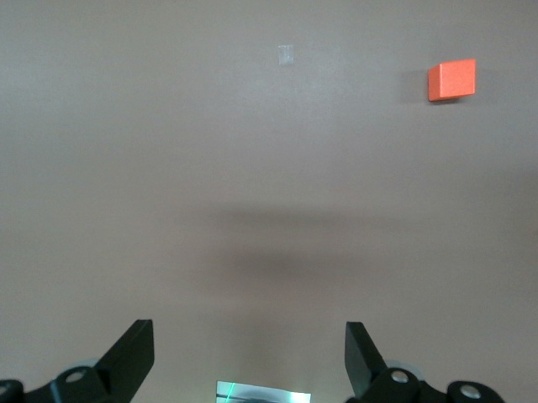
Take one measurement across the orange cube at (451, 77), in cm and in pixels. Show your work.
Physical size ≈ 5.2 cm
Edge pixels: (450, 61), (454, 97)
Size in the image = √((454 − 450)² + (97 − 61)²) = 36 px
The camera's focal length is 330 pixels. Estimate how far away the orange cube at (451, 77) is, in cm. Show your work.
Distance = focal length × physical size ÷ size in the image = 330 × 5.2 ÷ 36 = 47.7 cm
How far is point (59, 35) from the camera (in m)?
0.559
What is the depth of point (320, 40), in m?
0.519
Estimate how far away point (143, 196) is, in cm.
60.8
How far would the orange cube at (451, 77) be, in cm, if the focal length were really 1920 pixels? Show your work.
Distance = focal length × physical size ÷ size in the image = 1920 × 5.2 ÷ 36 = 277.3 cm
